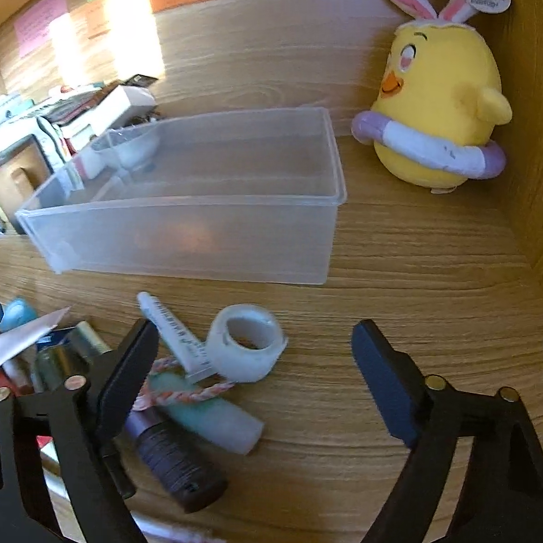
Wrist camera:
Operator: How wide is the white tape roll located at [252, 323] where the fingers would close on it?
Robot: 3.7 centimetres.
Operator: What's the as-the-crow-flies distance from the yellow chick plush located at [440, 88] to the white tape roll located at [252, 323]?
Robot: 22.5 centimetres.
